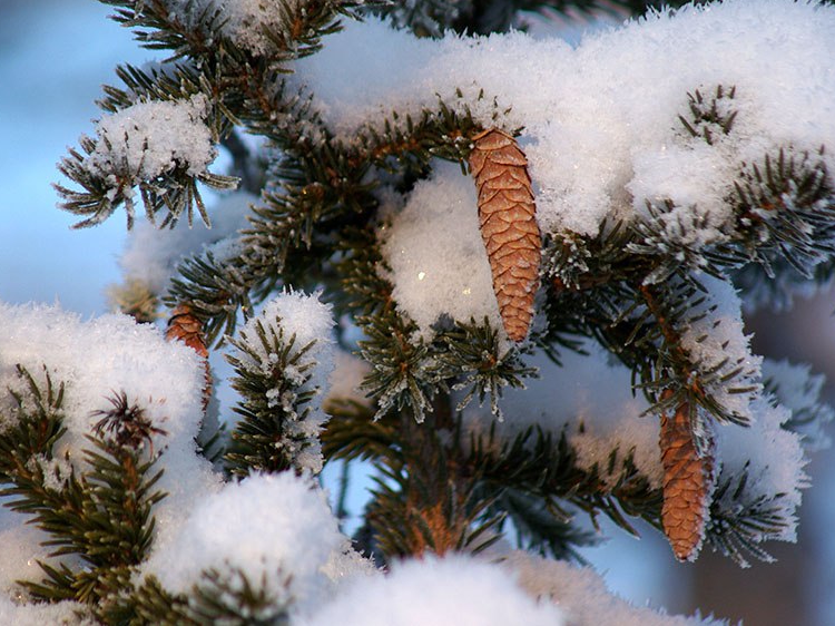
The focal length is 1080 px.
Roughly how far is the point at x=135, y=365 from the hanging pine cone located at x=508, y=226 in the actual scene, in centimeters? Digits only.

19.8

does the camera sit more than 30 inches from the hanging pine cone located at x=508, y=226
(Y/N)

N.

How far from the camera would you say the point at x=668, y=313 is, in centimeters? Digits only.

57.2

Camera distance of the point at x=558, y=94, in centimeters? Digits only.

59.1

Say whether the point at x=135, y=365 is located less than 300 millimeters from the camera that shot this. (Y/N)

N.

